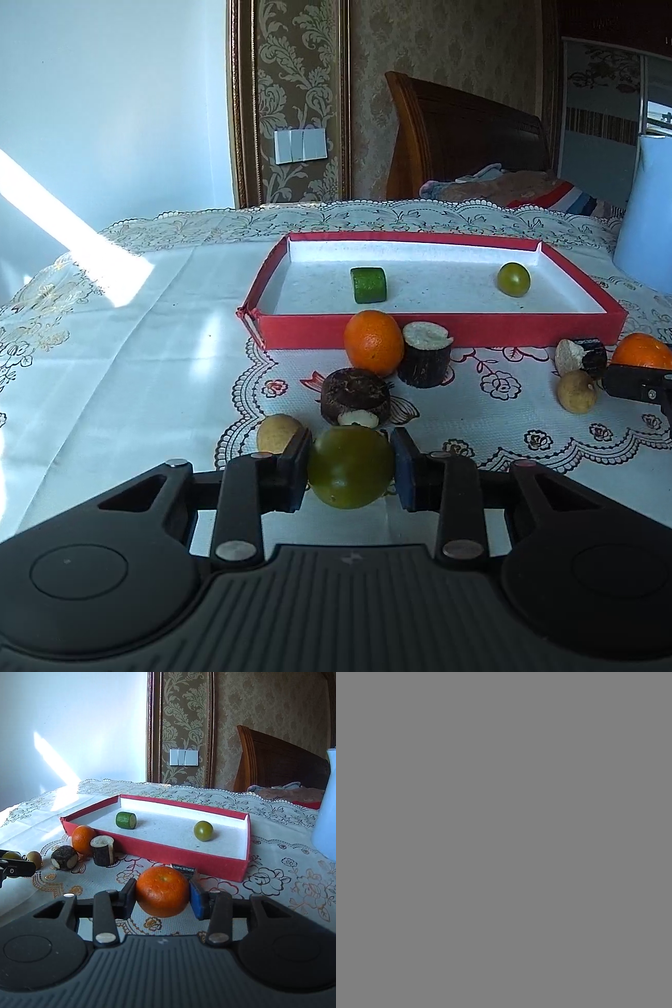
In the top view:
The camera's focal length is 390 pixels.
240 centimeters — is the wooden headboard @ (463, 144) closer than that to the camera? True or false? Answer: True
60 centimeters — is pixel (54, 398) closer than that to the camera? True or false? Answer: True
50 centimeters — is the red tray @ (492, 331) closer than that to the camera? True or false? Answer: True
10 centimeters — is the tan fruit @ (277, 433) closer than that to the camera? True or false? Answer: False
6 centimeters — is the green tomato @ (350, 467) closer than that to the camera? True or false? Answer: False
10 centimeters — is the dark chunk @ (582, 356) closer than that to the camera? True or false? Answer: False
